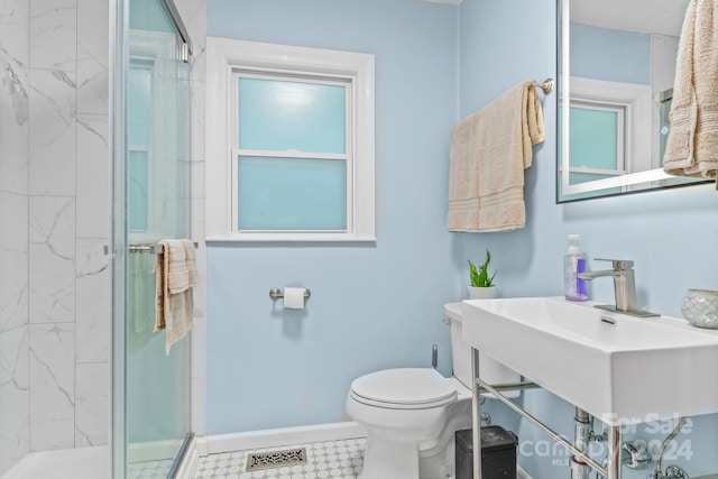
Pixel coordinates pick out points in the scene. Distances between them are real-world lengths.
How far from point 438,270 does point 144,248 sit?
4.76ft

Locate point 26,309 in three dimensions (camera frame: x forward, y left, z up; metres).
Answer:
(1.71, 1.46, -0.31)

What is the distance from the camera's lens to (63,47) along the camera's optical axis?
5.74 ft

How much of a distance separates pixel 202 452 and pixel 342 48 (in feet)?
7.01

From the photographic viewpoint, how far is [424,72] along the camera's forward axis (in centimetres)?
215

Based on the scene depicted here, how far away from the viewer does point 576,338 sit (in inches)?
30.5

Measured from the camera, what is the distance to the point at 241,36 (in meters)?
1.94

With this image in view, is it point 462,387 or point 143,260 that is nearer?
point 143,260

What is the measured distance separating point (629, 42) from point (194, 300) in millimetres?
1977

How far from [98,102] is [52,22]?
0.38 metres

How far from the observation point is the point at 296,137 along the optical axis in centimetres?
206

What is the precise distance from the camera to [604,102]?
47.7 inches

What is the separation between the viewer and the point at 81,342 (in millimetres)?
1791

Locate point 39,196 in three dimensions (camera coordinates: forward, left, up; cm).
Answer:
(173, 141, 19)

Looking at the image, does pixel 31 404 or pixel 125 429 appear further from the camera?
pixel 31 404

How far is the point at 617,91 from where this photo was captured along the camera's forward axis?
46.0 inches

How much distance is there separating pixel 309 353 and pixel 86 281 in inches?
43.2

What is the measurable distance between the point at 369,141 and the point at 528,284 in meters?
1.06

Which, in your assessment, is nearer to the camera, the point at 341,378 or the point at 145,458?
the point at 145,458

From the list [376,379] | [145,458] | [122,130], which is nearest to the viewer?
[122,130]

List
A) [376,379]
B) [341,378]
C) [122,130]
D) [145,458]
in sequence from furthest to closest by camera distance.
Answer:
[341,378], [376,379], [145,458], [122,130]

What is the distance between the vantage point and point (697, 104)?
2.51ft

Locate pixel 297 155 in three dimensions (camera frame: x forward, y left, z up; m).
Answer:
(2.04, 0.32, 0.44)
